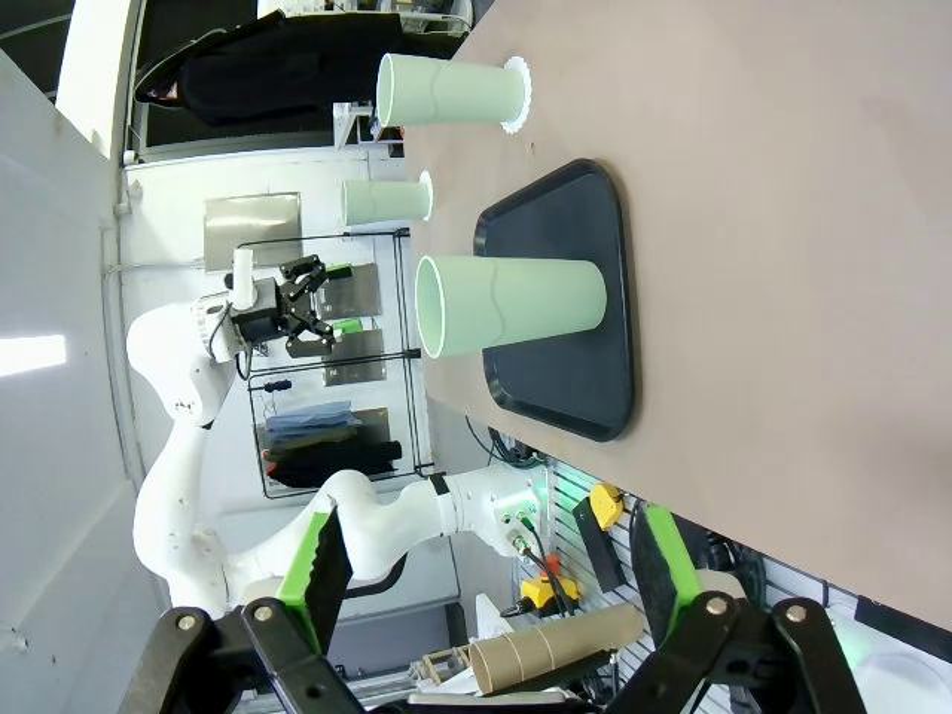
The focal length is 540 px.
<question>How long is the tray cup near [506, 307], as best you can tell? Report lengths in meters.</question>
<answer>About 0.173 meters.</answer>
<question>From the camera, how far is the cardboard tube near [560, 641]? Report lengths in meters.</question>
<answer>About 0.668 meters.</answer>
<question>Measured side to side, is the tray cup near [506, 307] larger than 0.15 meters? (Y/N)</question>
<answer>N.</answer>
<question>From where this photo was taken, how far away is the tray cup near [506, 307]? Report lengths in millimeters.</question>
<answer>About 437 millimeters.</answer>
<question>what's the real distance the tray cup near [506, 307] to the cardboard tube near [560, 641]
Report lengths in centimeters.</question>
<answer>About 48.6 centimeters.</answer>
